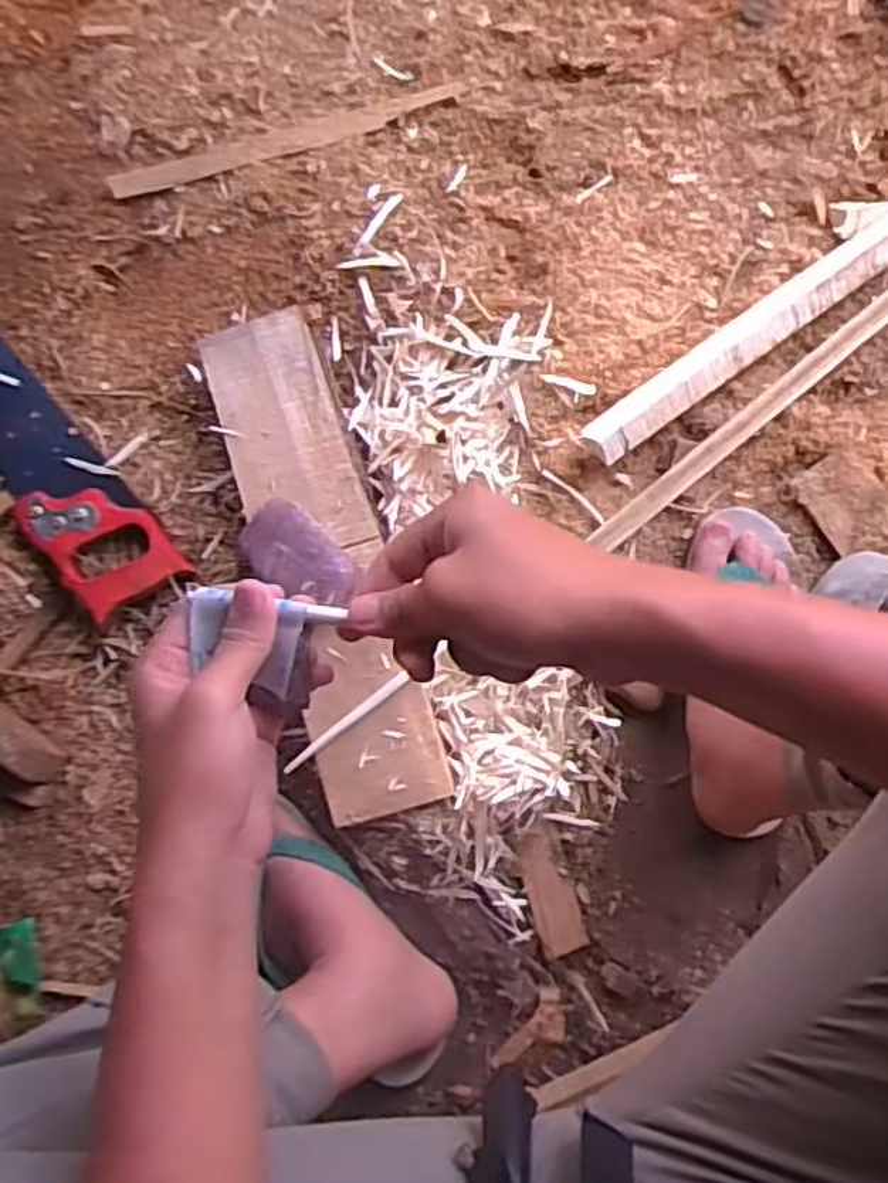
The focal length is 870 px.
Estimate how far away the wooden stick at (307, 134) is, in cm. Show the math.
Endpoints: (110, 193), (461, 91)
True size: about 32.8 cm
Size in pixels = sqrt((461 - 110)^2 + (193 - 91)^2) = 366 px
Depth = focal length * true size / size in pixels = 870 * 32.8 / 366 = 78.0 cm
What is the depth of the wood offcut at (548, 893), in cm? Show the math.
Endpoints: (532, 829), (569, 955)
True size: about 10.5 cm
Size in pixels = sqrt((569 - 532)^2 + (955 - 829)^2) = 131 px
Depth = focal length * true size / size in pixels = 870 * 10.5 / 131 = 69.7 cm
